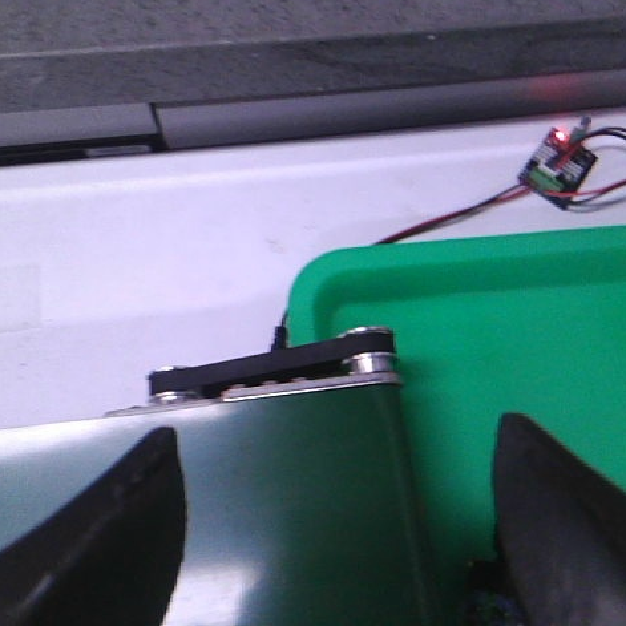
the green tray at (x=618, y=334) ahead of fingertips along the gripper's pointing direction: 24.3 cm
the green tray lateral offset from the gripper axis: 15.7 cm right
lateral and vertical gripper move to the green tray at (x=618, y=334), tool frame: 15.7 cm right / 8.2 cm down
